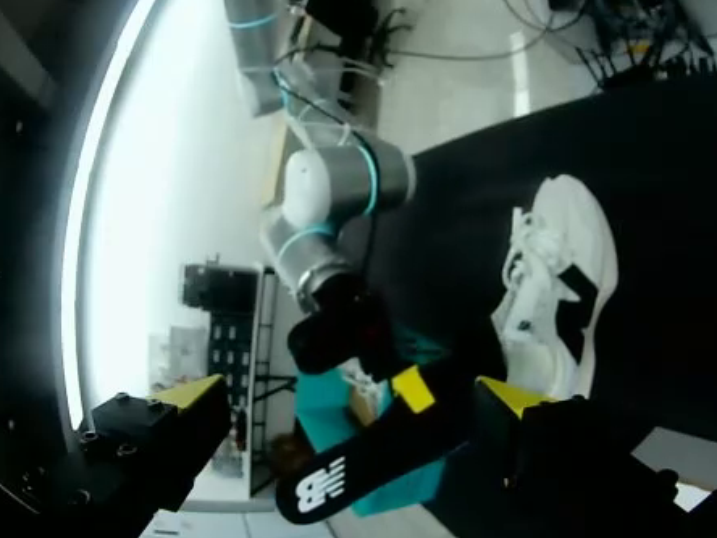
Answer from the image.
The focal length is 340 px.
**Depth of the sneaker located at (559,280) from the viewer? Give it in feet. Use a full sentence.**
The camera sees the sneaker located at (559,280) at a depth of 1.0 feet.

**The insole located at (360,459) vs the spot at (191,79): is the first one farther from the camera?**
No.

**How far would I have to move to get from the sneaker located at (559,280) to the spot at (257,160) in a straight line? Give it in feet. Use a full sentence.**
The direct distance between the sneaker located at (559,280) and the spot at (257,160) works out to 10.4 feet.

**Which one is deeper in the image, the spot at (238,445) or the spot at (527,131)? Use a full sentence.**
Of the spot at (527,131) and the spot at (238,445), the one farther from the camera is the spot at (238,445).

